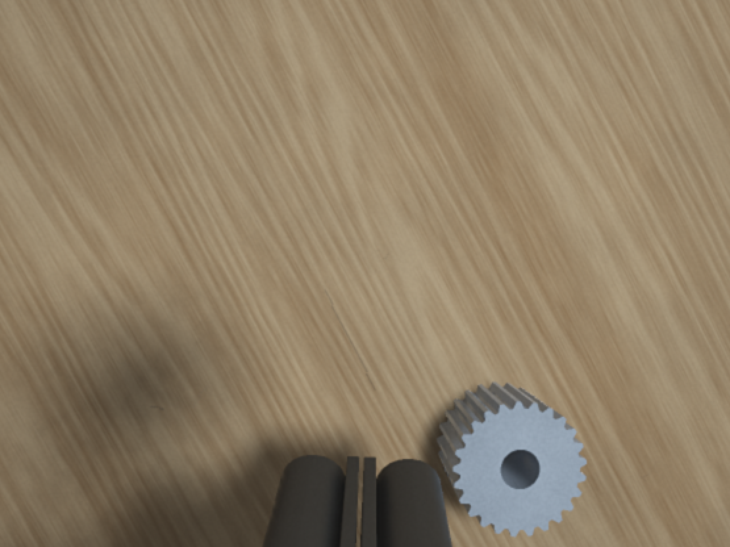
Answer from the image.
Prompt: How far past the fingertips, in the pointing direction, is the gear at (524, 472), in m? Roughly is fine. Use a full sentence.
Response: The remaining forward travel before the fingers are even with the gear at (524, 472) is 0.02 metres.

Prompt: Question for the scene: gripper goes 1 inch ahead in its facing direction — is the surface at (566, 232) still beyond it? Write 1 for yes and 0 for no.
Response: 1

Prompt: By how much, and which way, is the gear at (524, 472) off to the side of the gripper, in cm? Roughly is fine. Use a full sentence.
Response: The lateral offset of the gear at (524, 472) from the gripper fingertips is 4 centimetres to the right.

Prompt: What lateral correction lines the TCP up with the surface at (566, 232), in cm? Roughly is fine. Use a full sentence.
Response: The lateral offset of the surface at (566, 232) from the gripper fingertips is 5 centimetres to the right.

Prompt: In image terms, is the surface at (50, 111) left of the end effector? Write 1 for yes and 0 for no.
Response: 1

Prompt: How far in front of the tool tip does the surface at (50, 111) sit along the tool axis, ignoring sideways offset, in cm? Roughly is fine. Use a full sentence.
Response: Along the gripper's pointing direction, the surface at (50, 111) lies ahead of the fingertips by 5 centimetres.

